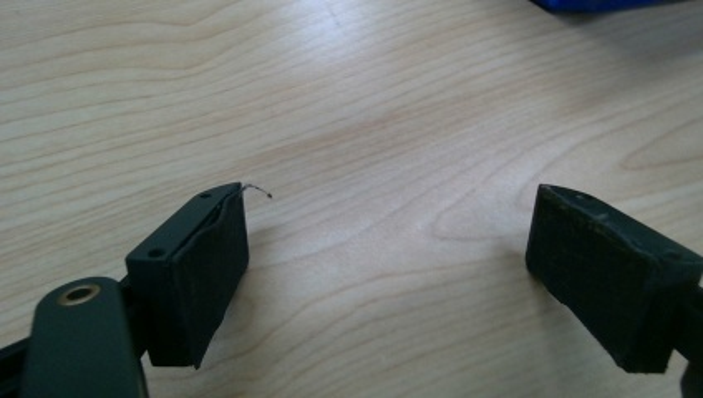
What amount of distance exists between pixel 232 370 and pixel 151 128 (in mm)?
85

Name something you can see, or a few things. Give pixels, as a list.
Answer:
- blue wipes pack (609,4)

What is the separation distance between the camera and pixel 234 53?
140 mm

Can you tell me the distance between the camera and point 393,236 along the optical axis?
0.346 ft

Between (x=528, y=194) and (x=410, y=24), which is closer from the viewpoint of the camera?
(x=528, y=194)

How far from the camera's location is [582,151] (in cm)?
11.7

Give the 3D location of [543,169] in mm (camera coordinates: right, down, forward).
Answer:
(61, -9, 115)

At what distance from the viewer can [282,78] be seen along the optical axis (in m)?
0.133

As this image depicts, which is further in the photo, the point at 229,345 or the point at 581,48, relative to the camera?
the point at 581,48

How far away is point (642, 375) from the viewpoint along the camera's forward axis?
80 millimetres

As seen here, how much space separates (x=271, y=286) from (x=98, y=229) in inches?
2.22

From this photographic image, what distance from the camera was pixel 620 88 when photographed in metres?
0.129

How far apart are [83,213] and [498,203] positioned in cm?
12.7

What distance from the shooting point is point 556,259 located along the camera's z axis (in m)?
0.080

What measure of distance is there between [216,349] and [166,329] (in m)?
0.034

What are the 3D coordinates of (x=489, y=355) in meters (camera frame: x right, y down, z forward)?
(0.035, 0.040, 0.091)

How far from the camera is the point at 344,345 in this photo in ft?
0.303

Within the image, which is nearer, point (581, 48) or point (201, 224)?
point (201, 224)
